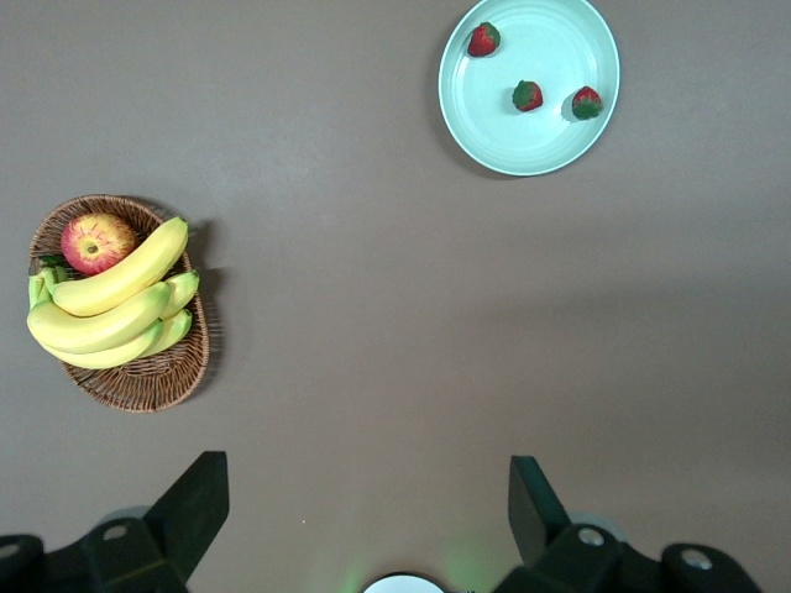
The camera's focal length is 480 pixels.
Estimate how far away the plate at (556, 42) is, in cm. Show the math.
Real span ≈ 19.8 cm
Edge pixels: (439, 88), (618, 88)
Apparent span = 618 − 439 = 179 px
Depth = focal length × real span ÷ apparent span = 480 × 19.8 ÷ 179 = 53.1 cm
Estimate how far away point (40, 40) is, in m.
0.551
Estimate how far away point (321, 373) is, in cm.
63.4
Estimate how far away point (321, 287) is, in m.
0.607
